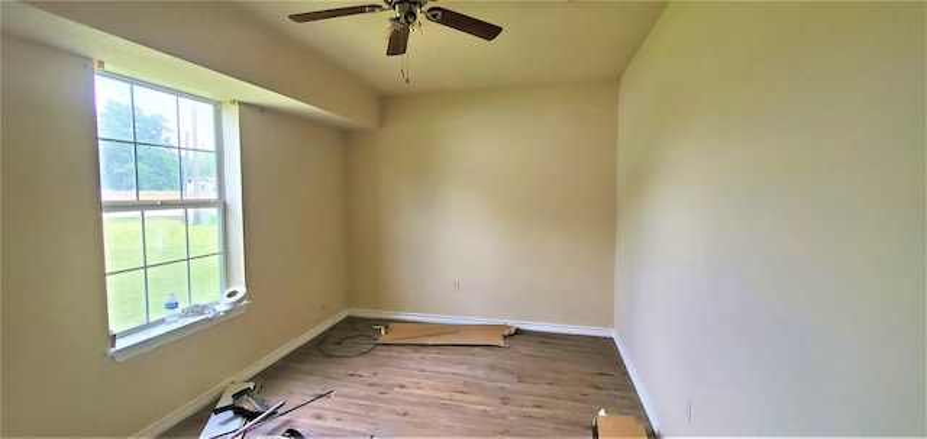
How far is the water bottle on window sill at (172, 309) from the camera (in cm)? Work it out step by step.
Edges: (171, 291), (172, 323)
True size: about 20.7 cm
Apparent size = sqrt((172 - 171)^2 + (323 - 291)^2) = 32 px
Focal length: about 350 px
Distance from the camera = focal length * true size / apparent size = 350 * 20.7 / 32 = 226.4 cm
